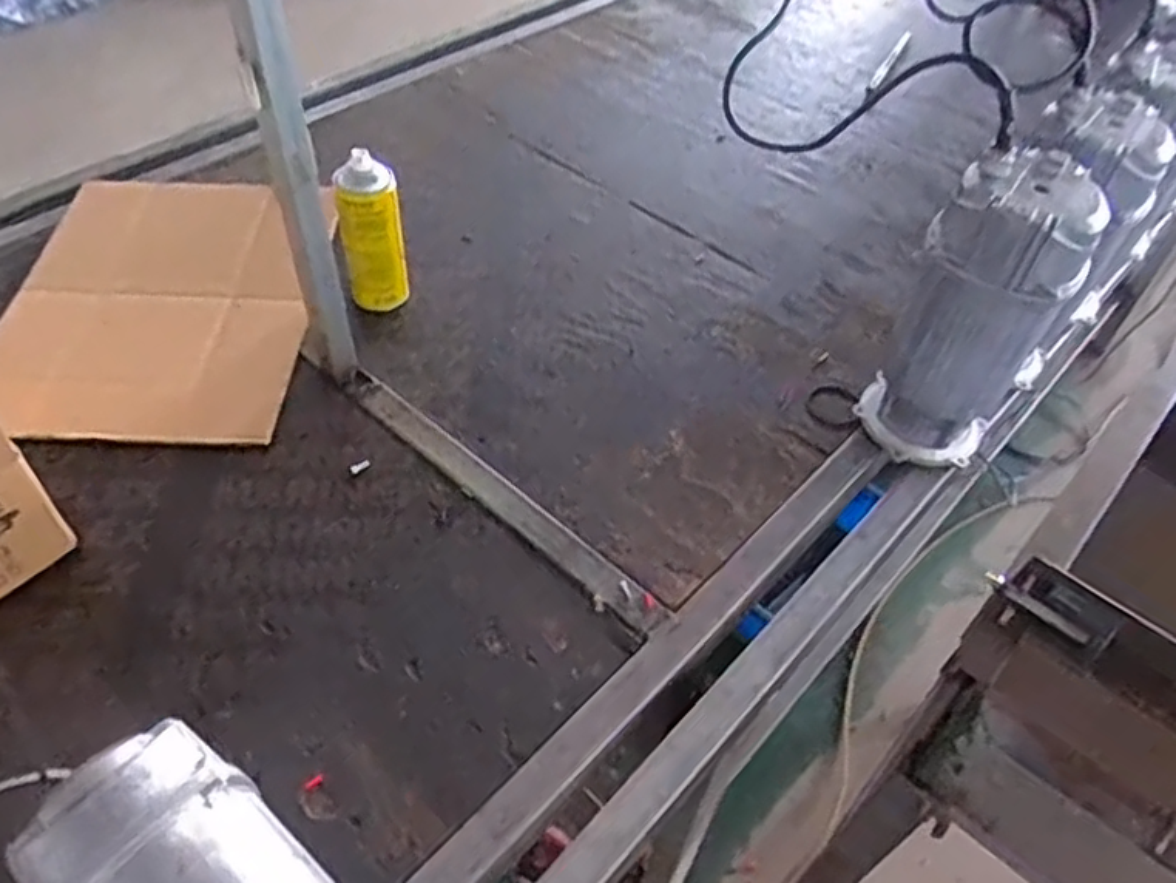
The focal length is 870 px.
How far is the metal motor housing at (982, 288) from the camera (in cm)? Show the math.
Edges: (1071, 157), (882, 449)
Physical size ≈ 33.4 cm
Apparent size = sqrt((1071 - 882)^2 + (449 - 157)^2) = 348 px
Depth = focal length * physical size / apparent size = 870 * 33.4 / 348 = 83.5 cm
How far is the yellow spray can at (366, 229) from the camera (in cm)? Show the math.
Edges: (359, 147), (384, 313)
Physical size ≈ 18.7 cm
Apparent size = sqrt((384 - 359)^2 + (313 - 147)^2) = 168 px
Depth = focal length * physical size / apparent size = 870 * 18.7 / 168 = 96.8 cm
